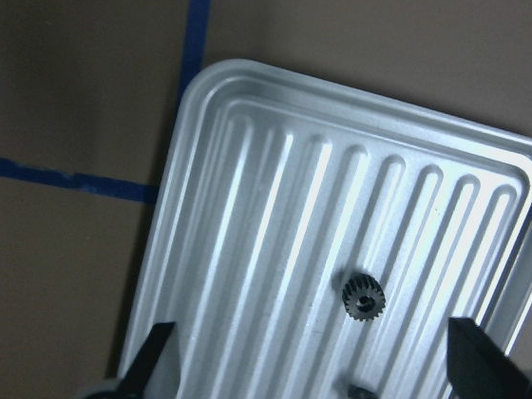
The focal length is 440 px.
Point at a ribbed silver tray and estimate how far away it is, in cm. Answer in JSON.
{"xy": [304, 182], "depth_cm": 22.2}
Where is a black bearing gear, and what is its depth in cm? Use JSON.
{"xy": [363, 296], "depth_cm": 22.9}
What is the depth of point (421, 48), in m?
0.21
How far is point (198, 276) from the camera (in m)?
0.23
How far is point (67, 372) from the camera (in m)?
0.24
